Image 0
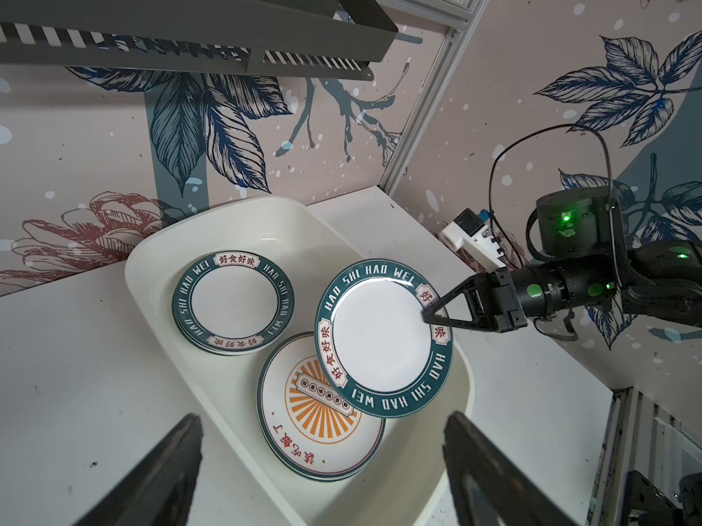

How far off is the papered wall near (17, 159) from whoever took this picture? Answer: 301 mm.
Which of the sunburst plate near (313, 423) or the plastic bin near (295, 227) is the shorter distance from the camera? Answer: The sunburst plate.
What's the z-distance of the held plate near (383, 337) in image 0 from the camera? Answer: 392 mm.
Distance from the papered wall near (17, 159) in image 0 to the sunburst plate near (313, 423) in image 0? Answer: 465 mm.
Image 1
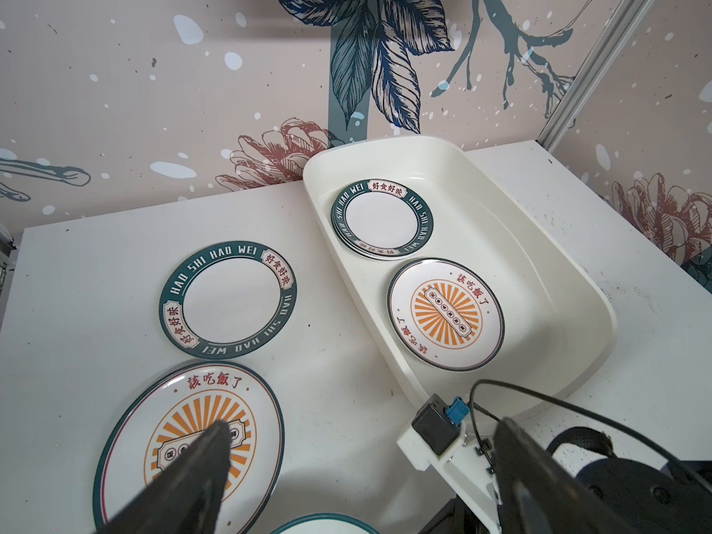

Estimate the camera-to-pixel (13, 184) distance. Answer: 433 mm.
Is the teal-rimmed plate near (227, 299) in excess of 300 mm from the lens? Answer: Yes.
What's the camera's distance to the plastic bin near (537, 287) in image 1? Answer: 488 mm.
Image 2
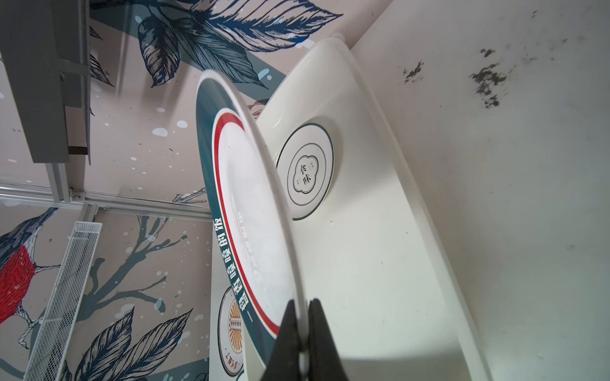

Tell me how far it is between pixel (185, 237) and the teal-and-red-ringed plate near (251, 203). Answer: 766 mm.
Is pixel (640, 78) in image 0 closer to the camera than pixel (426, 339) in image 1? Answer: No.
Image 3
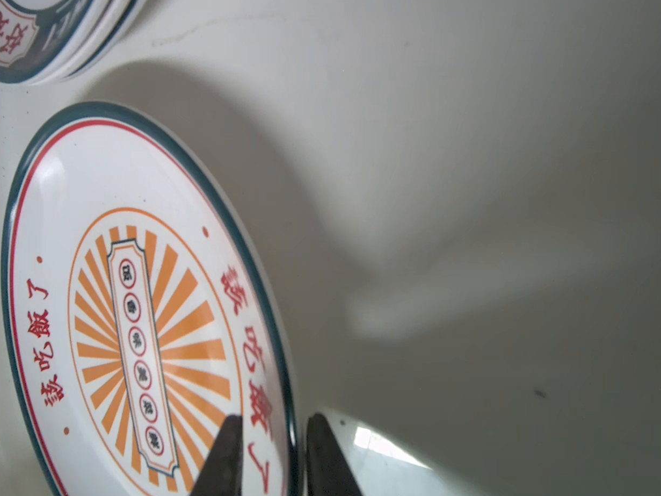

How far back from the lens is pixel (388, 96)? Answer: 79 mm.
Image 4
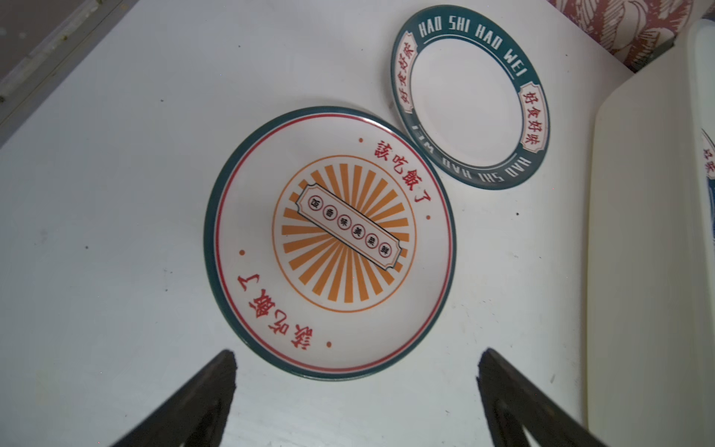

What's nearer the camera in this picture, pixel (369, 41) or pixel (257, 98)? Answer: Pixel (257, 98).
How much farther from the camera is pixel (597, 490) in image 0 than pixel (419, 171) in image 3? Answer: 432 mm.
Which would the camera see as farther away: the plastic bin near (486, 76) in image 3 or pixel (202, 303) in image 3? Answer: Pixel (202, 303) in image 3.
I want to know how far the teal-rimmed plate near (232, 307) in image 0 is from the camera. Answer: 452 mm.
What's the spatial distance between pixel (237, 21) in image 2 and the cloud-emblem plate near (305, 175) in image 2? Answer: 271 mm.
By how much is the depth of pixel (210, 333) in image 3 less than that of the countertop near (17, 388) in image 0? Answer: 192 mm.
